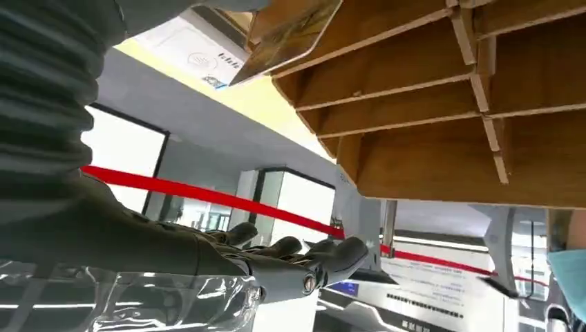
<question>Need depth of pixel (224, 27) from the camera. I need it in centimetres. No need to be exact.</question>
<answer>27 cm</answer>
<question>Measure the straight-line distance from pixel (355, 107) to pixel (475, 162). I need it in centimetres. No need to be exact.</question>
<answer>8 cm</answer>
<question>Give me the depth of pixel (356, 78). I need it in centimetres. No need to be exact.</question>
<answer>17 cm</answer>
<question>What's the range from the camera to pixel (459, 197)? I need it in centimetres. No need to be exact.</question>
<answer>19 cm</answer>
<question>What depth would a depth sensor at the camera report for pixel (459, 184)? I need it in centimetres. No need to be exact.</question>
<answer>19 cm</answer>
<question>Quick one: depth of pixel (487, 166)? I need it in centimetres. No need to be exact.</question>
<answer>18 cm</answer>
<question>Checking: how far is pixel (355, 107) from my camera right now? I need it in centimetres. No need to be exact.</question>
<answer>20 cm</answer>
